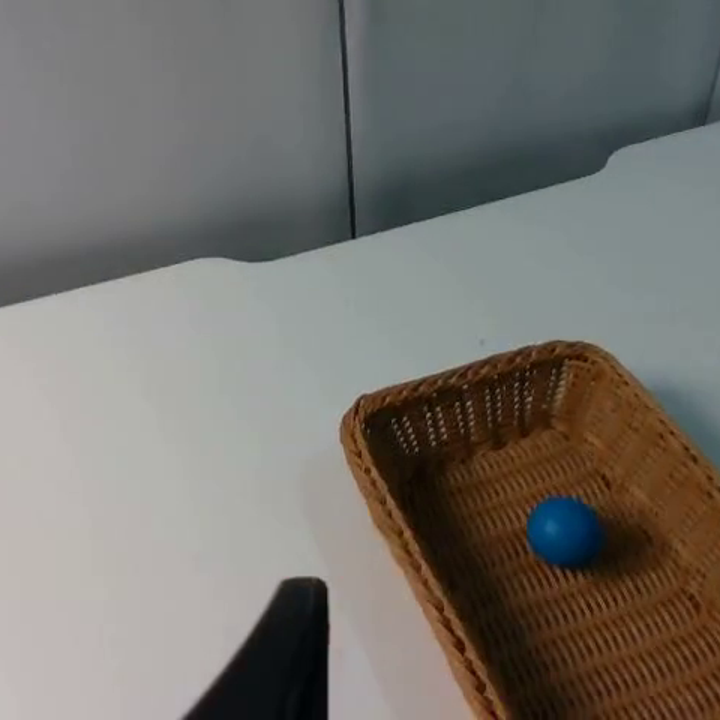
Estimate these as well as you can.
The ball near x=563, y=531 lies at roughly fifty-four centimetres from the camera.
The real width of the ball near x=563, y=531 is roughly five centimetres.
